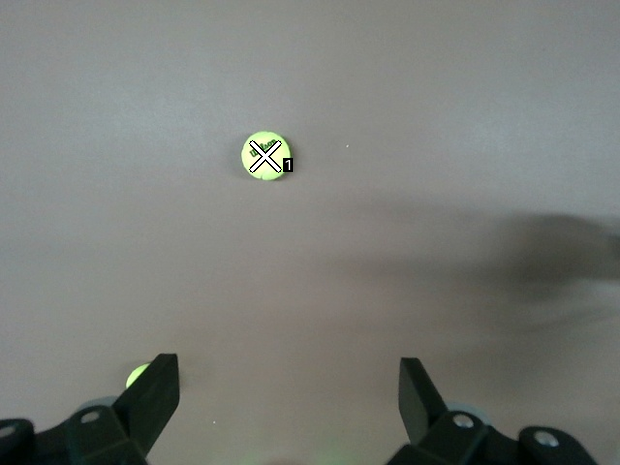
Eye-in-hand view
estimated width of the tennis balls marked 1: 7.1 centimeters.
